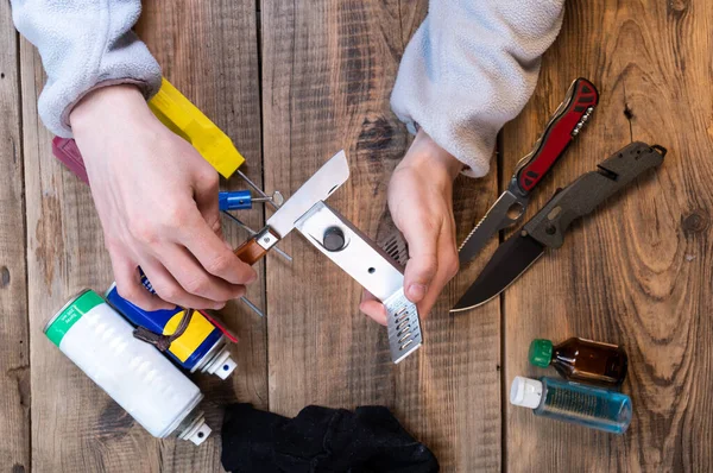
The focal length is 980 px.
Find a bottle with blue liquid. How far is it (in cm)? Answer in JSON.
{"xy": [573, 403], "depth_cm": 83.8}
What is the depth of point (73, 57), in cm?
70.5
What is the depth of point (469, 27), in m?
0.77
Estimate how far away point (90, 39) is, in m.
0.71
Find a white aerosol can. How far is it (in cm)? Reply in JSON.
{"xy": [128, 369], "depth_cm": 80.7}
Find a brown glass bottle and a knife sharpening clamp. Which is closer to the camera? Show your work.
Brown glass bottle: pixel (582, 360), depth ~ 84.2 cm
Knife sharpening clamp: pixel (366, 272), depth ~ 71.7 cm
Compare the depths: 71.7 < 84.2
Answer: knife sharpening clamp
